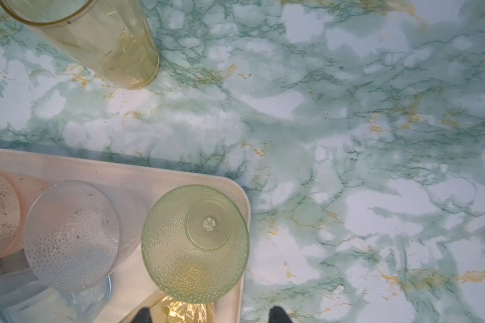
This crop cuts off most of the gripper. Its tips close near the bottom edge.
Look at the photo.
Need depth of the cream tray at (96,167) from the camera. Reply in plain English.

It's 11.6 inches away.

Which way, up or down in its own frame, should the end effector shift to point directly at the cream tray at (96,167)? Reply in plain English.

Shift down.

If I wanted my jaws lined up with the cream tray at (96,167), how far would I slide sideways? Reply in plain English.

4.8 inches to the left, more or less.

